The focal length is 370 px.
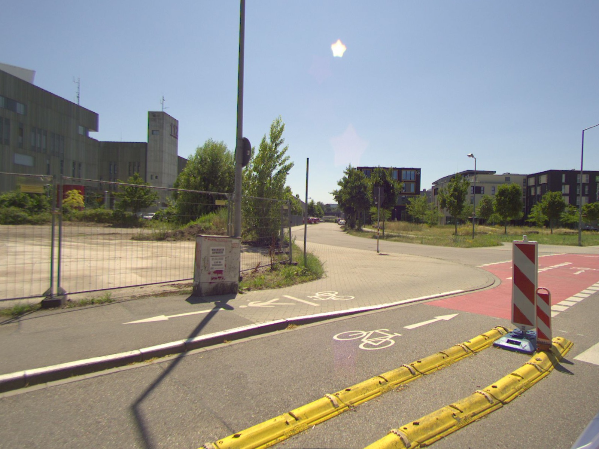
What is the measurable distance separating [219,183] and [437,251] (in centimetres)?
2397

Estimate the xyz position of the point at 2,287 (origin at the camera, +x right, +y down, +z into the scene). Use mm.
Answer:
(-5798, 1179, 7610)

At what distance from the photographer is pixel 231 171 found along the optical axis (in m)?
38.5

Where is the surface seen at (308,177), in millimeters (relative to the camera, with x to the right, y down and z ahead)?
(291, -1382, 11345)

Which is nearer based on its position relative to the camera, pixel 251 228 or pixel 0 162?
pixel 251 228

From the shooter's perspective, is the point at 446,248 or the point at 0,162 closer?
the point at 446,248

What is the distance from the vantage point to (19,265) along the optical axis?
34.8 ft

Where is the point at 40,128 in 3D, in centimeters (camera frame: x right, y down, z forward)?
(-4820, -1726, 7191)

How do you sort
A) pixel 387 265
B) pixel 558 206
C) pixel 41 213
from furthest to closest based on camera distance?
pixel 558 206
pixel 41 213
pixel 387 265

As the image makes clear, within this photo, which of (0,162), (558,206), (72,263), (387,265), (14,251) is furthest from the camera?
(0,162)

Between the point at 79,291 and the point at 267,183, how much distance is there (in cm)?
1461

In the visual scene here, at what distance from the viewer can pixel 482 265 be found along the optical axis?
13.4 m

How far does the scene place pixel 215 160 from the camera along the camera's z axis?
37.2m

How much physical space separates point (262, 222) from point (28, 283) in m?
13.1

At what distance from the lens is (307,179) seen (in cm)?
1105

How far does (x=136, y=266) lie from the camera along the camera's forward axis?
11015 millimetres

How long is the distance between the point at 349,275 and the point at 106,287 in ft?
19.1

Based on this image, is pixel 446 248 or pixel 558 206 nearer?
pixel 446 248

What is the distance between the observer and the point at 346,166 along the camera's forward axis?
55470 mm

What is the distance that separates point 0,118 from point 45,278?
71.9m

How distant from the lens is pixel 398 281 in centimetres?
923

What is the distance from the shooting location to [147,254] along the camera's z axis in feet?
46.0

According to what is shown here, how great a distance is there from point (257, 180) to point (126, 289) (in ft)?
35.8
